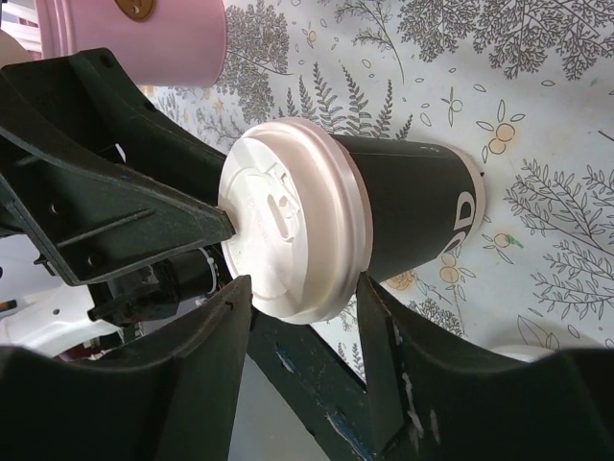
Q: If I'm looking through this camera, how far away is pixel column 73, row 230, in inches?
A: Around 7.0in
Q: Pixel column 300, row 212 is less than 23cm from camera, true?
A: Yep
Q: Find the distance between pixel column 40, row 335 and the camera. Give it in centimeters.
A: Around 37.9cm
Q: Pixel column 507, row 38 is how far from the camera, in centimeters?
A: Around 18.5cm
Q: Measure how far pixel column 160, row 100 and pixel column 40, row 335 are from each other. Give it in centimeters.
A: Around 33.2cm
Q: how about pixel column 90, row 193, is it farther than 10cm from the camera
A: Yep
